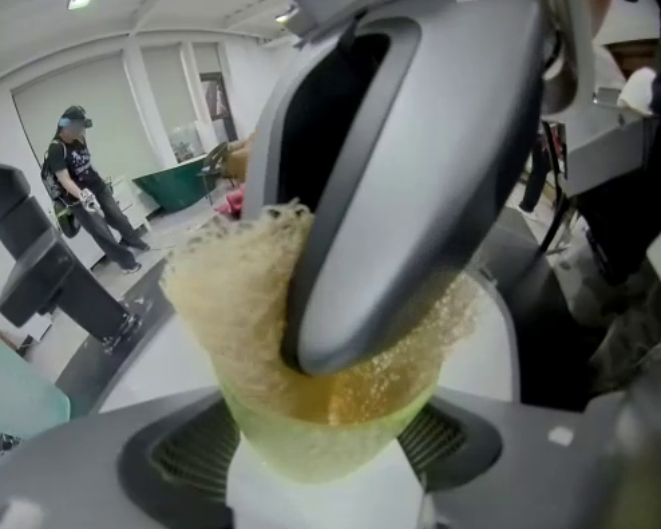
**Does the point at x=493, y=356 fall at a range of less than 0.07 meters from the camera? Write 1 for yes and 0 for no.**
0

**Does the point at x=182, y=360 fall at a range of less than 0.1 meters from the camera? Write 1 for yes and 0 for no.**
0

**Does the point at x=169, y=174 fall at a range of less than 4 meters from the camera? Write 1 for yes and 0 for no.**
1

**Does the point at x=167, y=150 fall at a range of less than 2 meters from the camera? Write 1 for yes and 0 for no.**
0

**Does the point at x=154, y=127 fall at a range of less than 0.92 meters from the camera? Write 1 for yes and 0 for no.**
0

